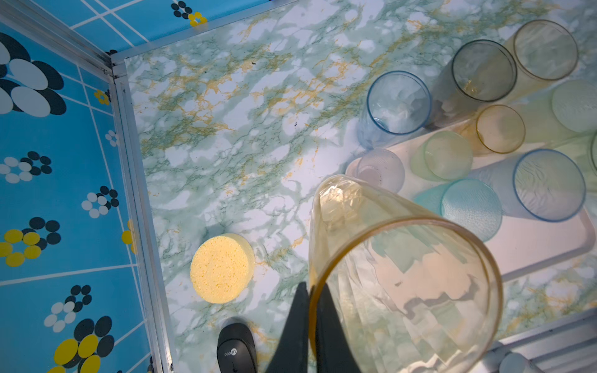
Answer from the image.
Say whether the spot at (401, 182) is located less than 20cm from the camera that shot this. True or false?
False

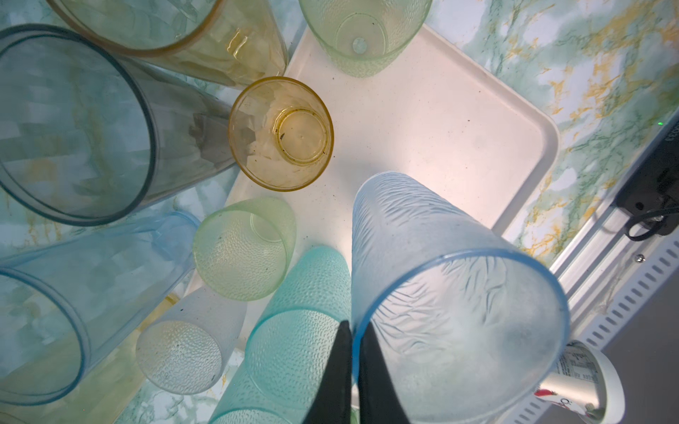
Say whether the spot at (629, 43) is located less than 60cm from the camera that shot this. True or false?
True

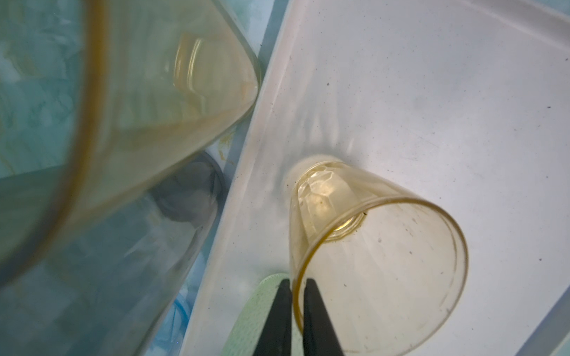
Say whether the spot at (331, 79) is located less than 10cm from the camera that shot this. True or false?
False

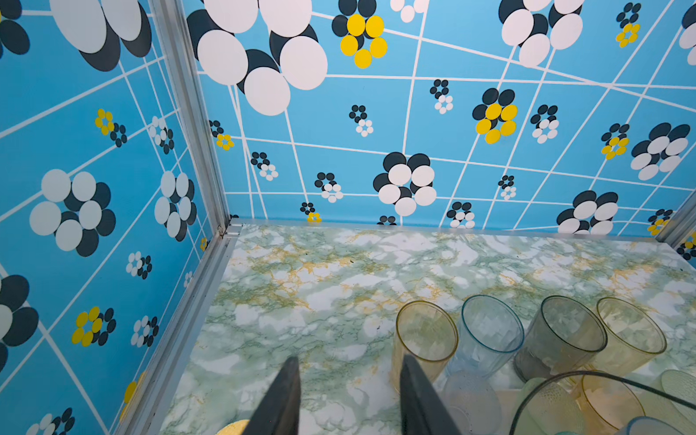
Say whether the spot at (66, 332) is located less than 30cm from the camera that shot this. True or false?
False

